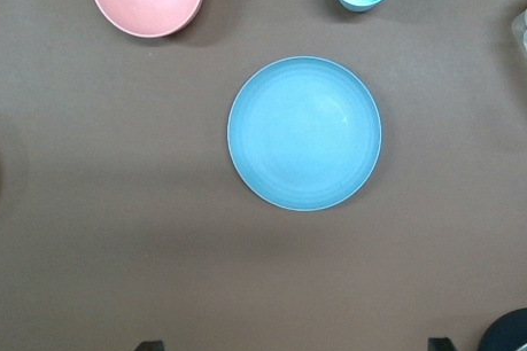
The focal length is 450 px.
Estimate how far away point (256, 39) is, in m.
0.58
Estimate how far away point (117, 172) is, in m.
0.61
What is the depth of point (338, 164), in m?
0.60
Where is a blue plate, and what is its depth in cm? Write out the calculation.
Position in the image: (304, 133)
Endpoints: (304, 56), (304, 211)
Apparent span = 211 - 56 = 155 px
Physical span ≈ 20.4 cm
Depth = focal length · physical span / apparent span = 450 · 20.4 / 155 = 59.2 cm
